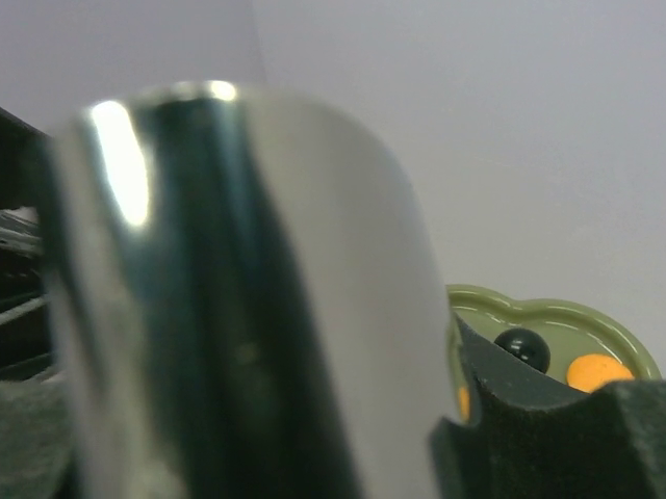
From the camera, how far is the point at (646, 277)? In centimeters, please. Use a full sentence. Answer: The estimated depth of the point at (646, 277) from the camera is 43.9cm.
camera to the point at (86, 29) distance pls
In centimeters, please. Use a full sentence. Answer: From the lens, the point at (86, 29) is about 44.1cm away.
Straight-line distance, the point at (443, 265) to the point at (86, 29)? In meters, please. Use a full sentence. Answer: The 3D distance between the point at (443, 265) and the point at (86, 29) comes to 0.475m.
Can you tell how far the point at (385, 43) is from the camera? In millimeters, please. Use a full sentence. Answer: The z-distance from the camera to the point at (385, 43) is 483mm.
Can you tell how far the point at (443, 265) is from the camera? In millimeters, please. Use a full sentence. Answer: From where the picture was taken, the point at (443, 265) is about 616mm away.
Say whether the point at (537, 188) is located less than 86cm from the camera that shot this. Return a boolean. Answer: True
